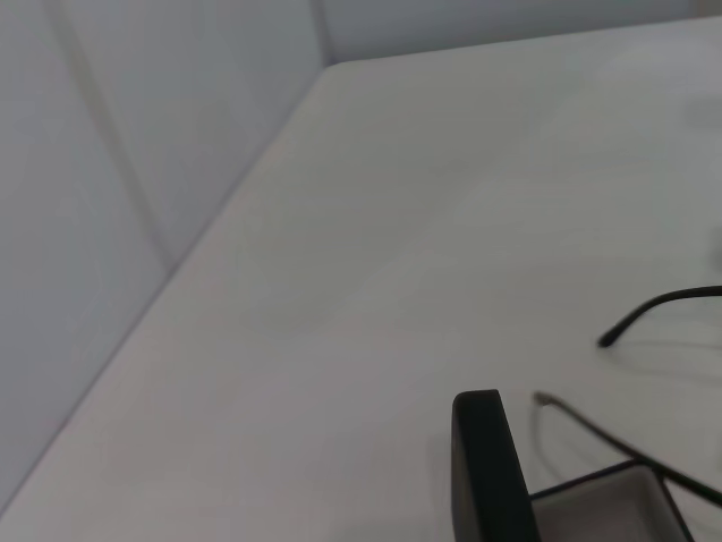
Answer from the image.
The distance between the camera and the pale wall at column 102, row 226 comes out to 45 cm.
Seen from the camera, the spot at pixel column 384, row 505 lies at a depth of 33 cm.
The z-distance from the camera to the spot at pixel column 610, row 186 is 49 cm.
In camera coordinates, the spot at pixel column 66, row 415 has a depth of 42 cm.
In this image, the depth of the spot at pixel column 492, row 272 is roughly 45 cm.
The spot at pixel column 347, row 442 sits 36 cm from the camera.
